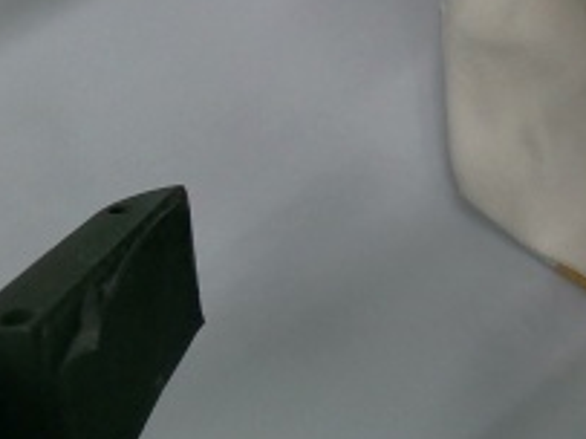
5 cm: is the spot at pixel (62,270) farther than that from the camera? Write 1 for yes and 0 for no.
1
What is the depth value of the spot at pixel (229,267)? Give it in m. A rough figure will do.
0.16
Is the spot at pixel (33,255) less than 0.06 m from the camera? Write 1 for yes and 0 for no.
0
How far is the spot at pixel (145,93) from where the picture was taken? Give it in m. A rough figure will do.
0.15
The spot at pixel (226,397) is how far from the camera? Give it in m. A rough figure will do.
0.16
